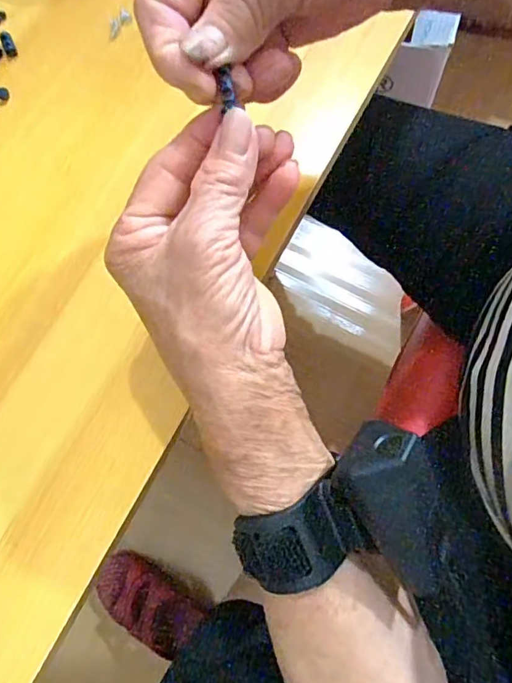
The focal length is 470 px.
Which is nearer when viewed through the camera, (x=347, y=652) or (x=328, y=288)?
(x=347, y=652)

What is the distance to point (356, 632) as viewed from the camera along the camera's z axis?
0.696 feet

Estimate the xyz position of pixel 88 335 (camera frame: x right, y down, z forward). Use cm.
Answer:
(-10.2, -0.5, 28.9)

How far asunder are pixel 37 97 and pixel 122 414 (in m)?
0.238

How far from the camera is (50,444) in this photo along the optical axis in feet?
0.920

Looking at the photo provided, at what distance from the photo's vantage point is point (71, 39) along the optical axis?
13.50 inches

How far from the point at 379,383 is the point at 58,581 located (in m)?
0.578

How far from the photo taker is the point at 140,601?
0.707m

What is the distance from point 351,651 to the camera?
21.1 cm

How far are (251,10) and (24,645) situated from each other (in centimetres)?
31.0

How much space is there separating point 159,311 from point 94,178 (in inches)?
6.64

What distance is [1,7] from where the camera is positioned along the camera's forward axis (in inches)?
13.84

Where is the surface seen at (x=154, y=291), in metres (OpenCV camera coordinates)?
(-0.042, -0.021, 0.192)

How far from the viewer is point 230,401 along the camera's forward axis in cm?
19.2

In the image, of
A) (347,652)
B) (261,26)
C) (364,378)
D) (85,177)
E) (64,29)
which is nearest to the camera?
(261,26)

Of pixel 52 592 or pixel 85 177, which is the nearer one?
pixel 52 592

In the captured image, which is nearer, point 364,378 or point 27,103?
point 27,103

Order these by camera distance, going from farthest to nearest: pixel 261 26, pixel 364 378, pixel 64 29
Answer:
1. pixel 364 378
2. pixel 64 29
3. pixel 261 26

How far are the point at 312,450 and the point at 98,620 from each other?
2.291 ft

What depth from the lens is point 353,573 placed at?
21.5 cm

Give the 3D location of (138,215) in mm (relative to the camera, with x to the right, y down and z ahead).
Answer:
(-51, -56, 202)

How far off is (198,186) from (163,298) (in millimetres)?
48

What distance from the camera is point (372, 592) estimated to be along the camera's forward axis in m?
0.217
